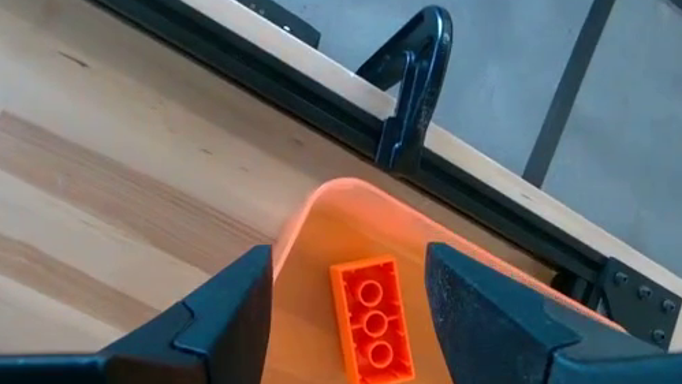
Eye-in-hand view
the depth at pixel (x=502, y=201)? Depth: 27 cm.
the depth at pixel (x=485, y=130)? Depth: 132 cm.
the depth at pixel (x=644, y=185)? Depth: 150 cm.
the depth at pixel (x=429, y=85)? Depth: 24 cm.
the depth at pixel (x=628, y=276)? Depth: 29 cm.
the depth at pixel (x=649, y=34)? Depth: 157 cm.
